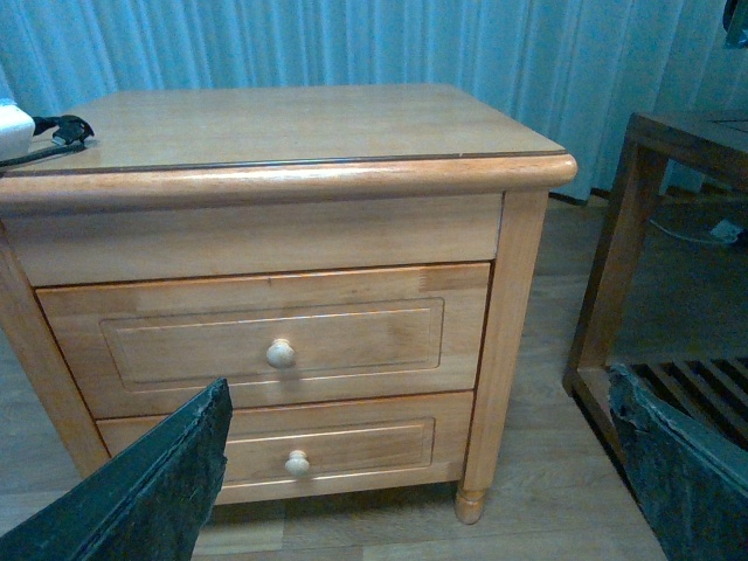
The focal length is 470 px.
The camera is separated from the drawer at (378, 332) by 0.43m.
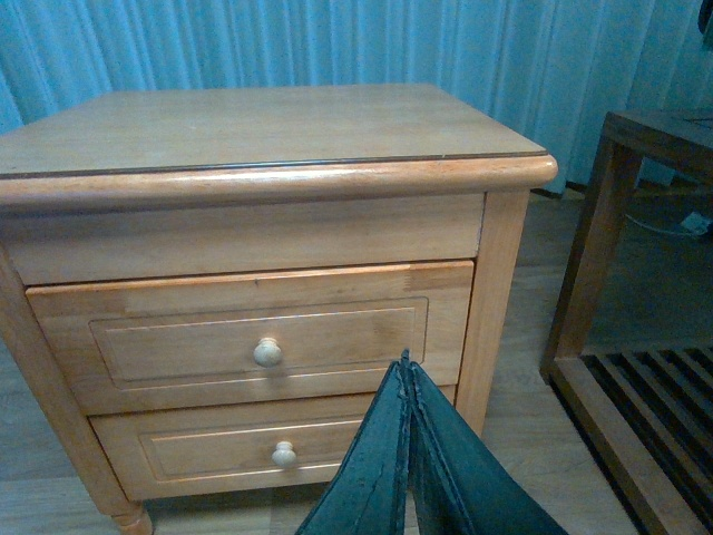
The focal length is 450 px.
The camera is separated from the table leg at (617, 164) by 0.63m.
